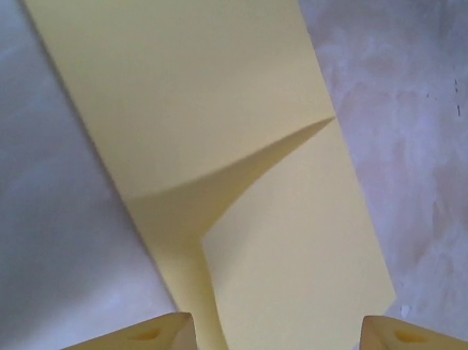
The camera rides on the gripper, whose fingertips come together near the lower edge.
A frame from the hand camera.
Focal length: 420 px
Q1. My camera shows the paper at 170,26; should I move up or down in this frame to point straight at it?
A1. up

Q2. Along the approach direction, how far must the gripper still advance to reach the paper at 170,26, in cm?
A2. 7.4 cm

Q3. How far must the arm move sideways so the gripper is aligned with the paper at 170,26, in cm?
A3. left 3.5 cm

